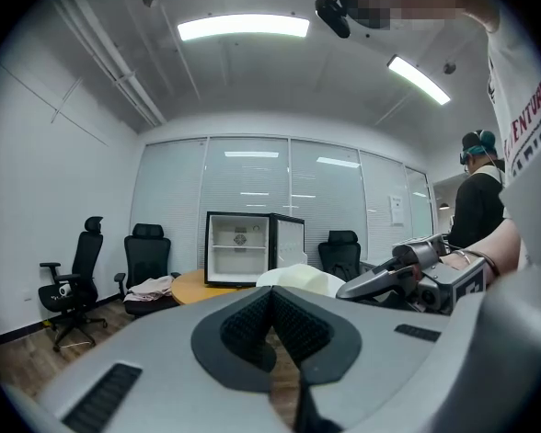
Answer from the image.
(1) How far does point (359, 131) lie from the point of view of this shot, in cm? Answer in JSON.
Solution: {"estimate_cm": 188.0}
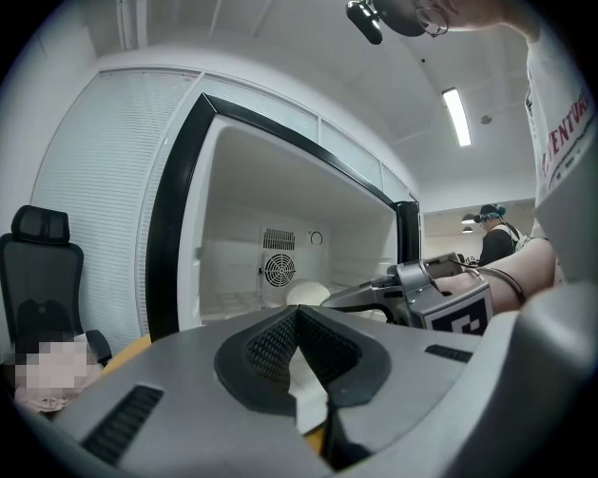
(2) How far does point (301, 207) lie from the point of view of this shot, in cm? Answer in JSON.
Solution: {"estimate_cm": 28.6}
